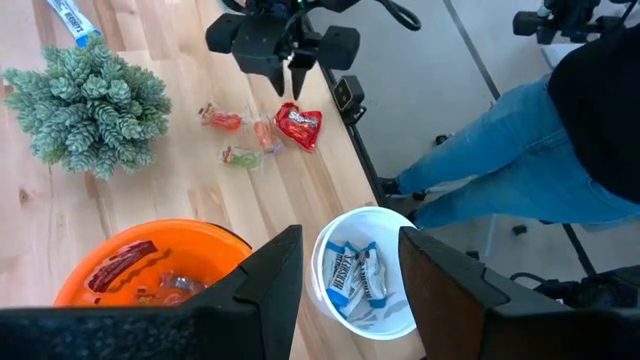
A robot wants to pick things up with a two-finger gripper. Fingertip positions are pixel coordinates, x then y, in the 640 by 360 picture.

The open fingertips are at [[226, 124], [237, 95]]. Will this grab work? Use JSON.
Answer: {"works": false, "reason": "slips"}

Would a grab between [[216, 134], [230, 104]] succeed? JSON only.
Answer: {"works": true}

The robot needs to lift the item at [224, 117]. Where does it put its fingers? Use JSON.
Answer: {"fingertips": [[196, 107], [244, 125]]}

